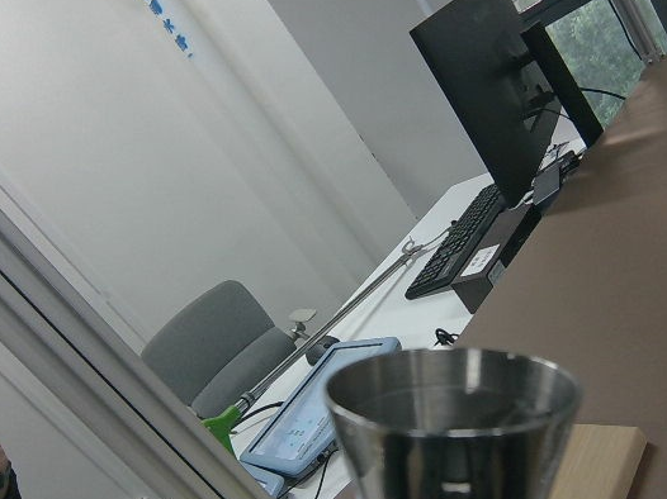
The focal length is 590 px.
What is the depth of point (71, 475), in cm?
212.5
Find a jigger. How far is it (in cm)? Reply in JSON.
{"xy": [468, 495], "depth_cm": 19.4}
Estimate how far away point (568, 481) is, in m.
0.440
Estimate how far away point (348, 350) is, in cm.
115.1
